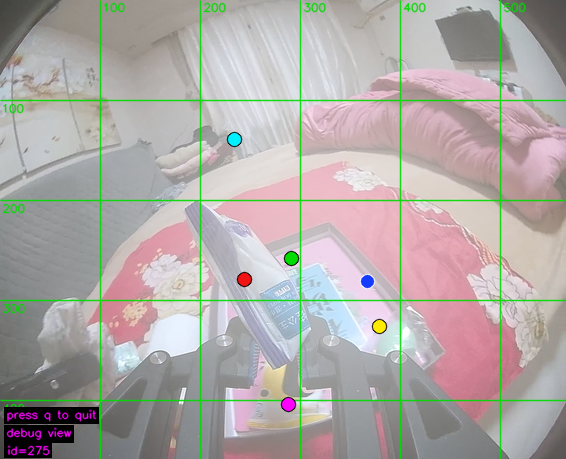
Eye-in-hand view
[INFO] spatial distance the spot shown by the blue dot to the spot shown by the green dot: 143 millimetres
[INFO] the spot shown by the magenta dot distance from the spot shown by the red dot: 153 millimetres
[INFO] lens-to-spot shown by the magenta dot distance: 157 millimetres
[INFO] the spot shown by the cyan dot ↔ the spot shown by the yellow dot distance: 2725 millimetres
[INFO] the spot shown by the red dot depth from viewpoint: 83 millimetres
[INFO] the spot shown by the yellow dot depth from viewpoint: 219 millimetres
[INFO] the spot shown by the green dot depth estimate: 383 millimetres
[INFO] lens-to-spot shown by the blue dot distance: 285 millimetres
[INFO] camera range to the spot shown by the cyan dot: 2477 millimetres
